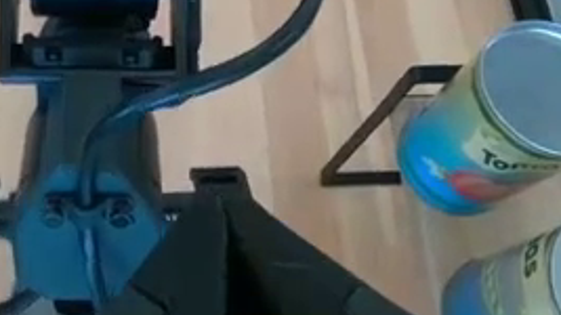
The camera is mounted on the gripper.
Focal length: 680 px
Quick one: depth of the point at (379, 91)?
Approximately 60.7 centimeters.
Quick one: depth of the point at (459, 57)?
Approximately 64.0 centimeters.
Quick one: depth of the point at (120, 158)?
Approximately 24.5 centimeters.
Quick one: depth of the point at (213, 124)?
Approximately 55.8 centimeters.
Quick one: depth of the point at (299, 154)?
Approximately 56.7 centimeters.
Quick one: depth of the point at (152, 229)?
Approximately 25.1 centimeters.
